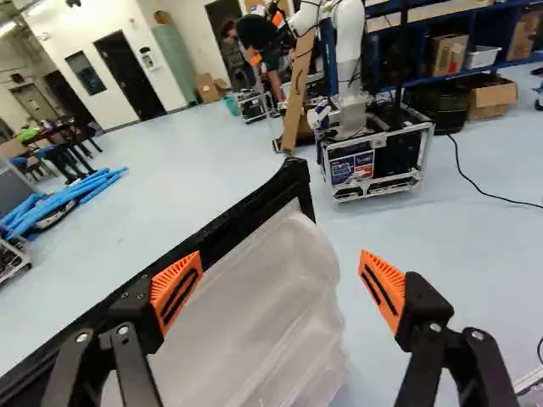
Depth of pixel (83, 270) from the viewer, in meters?
1.53m
How far are pixel (379, 219) and pixel (83, 270) from each other, in meters?
2.18m
which is deeper pixel (154, 250) or pixel (497, 201)
pixel (154, 250)
need distance pixel (165, 50) to pixel (424, 142)
(in meters)
6.07m
Which of pixel (379, 219) and pixel (165, 50) is the camera farther from?
pixel (165, 50)
Where along the depth axis is pixel (424, 142), counting from the camera, in meters?
1.09m
what is distance of pixel (131, 149) to the camera
(in meters)
3.85m
